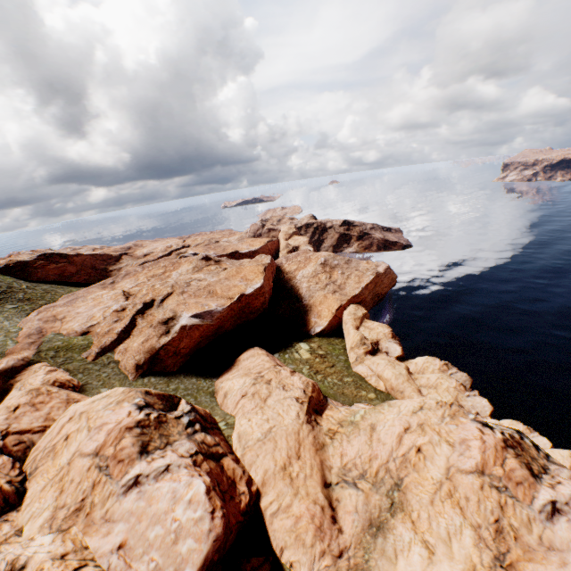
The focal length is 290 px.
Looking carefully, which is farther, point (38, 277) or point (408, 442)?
point (38, 277)

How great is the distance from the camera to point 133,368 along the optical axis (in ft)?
112

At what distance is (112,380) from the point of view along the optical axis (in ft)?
108

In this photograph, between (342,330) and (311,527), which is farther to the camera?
(342,330)

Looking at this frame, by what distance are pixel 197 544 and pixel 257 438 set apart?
28.4 feet

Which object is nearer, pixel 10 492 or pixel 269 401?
pixel 10 492

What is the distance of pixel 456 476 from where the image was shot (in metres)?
18.9

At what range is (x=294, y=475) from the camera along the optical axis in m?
20.9

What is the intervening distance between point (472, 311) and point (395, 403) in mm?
35817

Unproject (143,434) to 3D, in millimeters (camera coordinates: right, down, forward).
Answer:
(-9930, 10366, 19922)

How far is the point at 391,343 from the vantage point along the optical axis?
41469 millimetres

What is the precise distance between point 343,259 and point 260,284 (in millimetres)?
23513

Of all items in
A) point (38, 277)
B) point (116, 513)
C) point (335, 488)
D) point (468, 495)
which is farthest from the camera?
point (38, 277)

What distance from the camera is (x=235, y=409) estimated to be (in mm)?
28438

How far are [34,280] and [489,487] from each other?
79.5 m

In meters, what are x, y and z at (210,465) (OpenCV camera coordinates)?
(-5.16, 12.30, 19.53)

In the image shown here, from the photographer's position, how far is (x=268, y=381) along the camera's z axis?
30359 millimetres

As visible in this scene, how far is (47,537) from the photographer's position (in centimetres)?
1611

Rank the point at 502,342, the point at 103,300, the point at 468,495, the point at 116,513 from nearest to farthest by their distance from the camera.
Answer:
the point at 116,513 < the point at 468,495 < the point at 502,342 < the point at 103,300

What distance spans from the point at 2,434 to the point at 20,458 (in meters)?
2.43

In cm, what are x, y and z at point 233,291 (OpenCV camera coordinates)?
(-854, 95, 4672)

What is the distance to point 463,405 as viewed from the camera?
101 ft

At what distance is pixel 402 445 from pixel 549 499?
27.3ft
